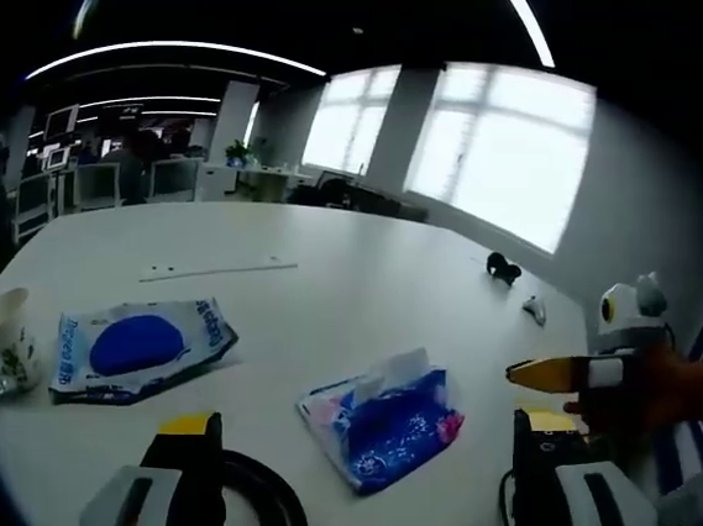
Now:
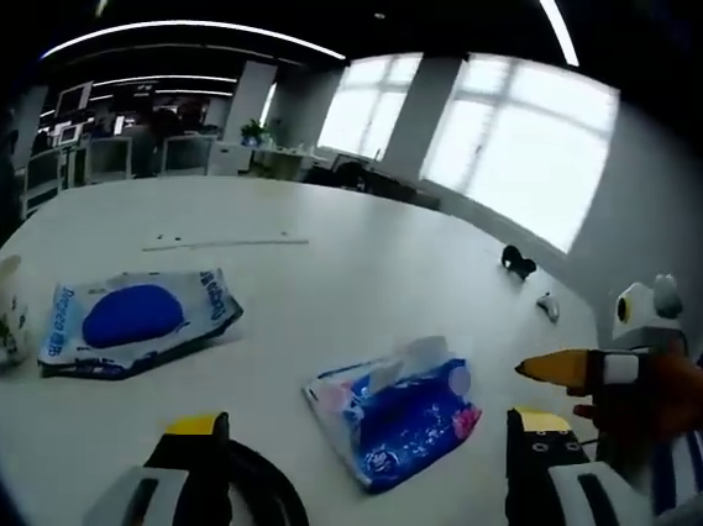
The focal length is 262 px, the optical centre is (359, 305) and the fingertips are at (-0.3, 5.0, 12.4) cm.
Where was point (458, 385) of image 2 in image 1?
[441, 394]
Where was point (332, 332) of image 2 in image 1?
[322, 352]
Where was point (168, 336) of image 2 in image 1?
[171, 363]
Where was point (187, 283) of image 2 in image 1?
[184, 312]
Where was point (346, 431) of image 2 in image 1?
[336, 441]
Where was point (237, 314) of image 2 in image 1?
[233, 340]
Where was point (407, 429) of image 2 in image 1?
[393, 436]
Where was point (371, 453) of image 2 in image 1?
[360, 459]
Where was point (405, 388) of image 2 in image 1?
[389, 399]
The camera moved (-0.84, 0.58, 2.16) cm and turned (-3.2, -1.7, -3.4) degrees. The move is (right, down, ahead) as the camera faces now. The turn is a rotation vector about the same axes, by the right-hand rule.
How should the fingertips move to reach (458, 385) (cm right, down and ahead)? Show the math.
Same point in image 1: (441, 394)
Lens distortion: too large to triangulate
Estimated depth ≈ 22.3 cm
Right of the camera ≈ 9.2 cm
Down from the camera ≈ 7.5 cm
Offset = (right, down, depth) - fingertips = (9.2, 7.5, 22.3) - (-0.3, 5.0, 12.4) = (9.5, 2.5, 9.9) cm
Would closing now pinch that exact spot? no
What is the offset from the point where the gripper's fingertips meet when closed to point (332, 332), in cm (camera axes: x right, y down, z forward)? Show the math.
Same point in image 1: (322, 352)
Lens distortion: small
Without the rotation = (322, 352) rotated by (3.2, 1.7, 3.4) degrees = (328, 335)
Shift in x = 328 - 332 = -4 px, too small to triangulate
Estimated depth ≈ 27.3 cm
Right of the camera = (x - centre x) × depth / focal length = (332 - 359) × 27.3 / 262 = -2.8 cm
Down from the camera = (y - centre y) × depth / focal length = (332 - 305) × 27.3 / 262 = 2.8 cm
Offset = (right, down, depth) - fingertips = (-2.8, 2.8, 27.3) - (-0.3, 5.0, 12.4) = (-2.5, -2.2, 14.9) cm
Would closing now pinch that exact spot? no
